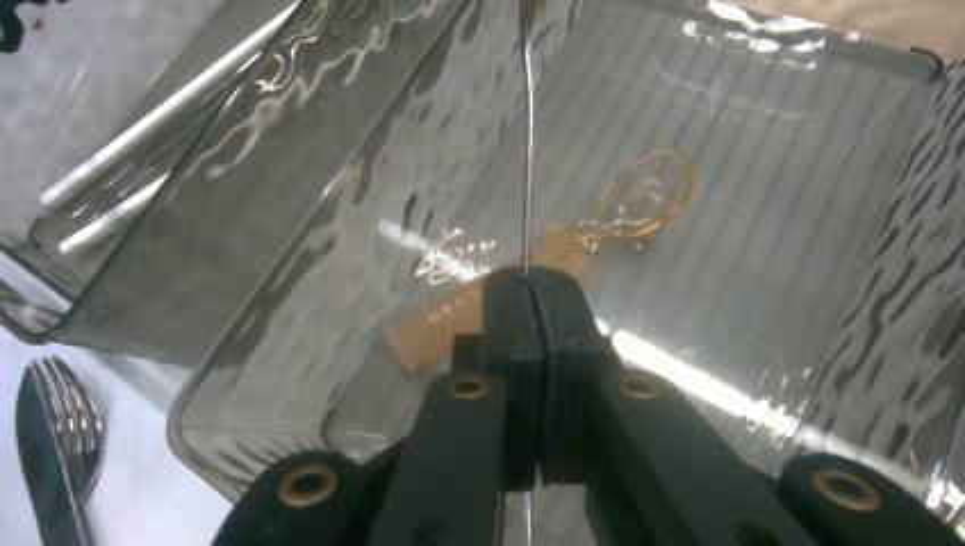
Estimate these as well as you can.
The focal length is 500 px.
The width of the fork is 1.8cm.
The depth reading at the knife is 20.4cm.
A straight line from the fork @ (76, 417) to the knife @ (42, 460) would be 1.9cm long.
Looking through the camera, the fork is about 21.2cm away.
